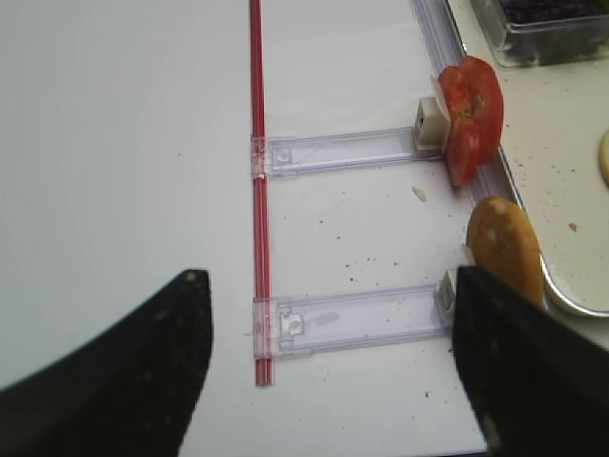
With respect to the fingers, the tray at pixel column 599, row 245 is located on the right.
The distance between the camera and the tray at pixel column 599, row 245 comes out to three hundred fifty-three millimetres.
